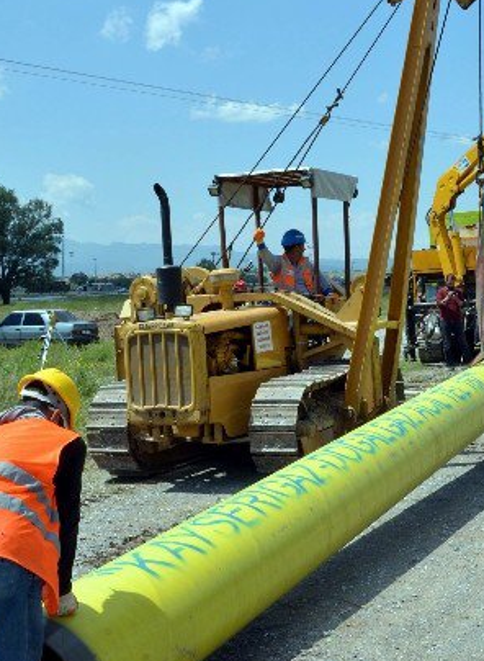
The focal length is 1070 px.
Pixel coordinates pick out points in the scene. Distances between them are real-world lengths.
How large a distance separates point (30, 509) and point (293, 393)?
5.27 m

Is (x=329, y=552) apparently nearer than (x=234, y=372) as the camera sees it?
Yes

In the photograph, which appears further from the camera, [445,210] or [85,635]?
[445,210]

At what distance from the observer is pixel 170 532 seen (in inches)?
219

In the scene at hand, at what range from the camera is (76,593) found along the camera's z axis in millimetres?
4793

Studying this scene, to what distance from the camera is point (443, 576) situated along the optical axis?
665cm

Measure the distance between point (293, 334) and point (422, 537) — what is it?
138 inches

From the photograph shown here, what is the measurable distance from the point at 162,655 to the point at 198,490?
4.99 metres

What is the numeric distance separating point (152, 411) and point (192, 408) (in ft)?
1.33

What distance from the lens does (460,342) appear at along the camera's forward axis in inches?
751

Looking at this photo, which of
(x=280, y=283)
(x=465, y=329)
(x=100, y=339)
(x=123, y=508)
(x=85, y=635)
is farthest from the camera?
(x=100, y=339)

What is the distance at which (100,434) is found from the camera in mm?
10019

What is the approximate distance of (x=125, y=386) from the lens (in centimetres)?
1012

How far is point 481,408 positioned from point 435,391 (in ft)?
1.73

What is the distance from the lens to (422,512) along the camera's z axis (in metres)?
8.28

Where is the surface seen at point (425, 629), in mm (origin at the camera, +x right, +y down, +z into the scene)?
(987, 1599, 5762)

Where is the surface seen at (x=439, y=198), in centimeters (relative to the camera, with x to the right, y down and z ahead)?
(381, -254, 2054)

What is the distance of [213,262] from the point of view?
11.3 meters

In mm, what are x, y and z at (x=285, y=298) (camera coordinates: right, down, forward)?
(424, -312, 10487)

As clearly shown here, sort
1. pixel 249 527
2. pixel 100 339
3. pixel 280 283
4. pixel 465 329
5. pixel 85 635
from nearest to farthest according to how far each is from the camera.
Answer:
pixel 85 635, pixel 249 527, pixel 280 283, pixel 465 329, pixel 100 339

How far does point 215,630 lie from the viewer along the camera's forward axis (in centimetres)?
509

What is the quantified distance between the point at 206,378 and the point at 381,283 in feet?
6.54

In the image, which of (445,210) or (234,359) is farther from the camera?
(445,210)
